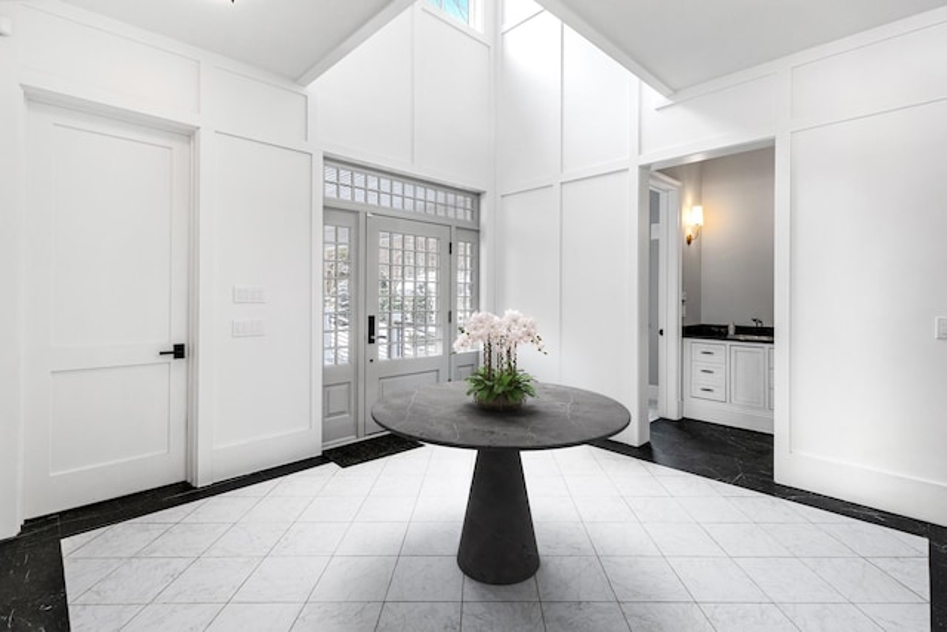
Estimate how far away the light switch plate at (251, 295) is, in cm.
323.6
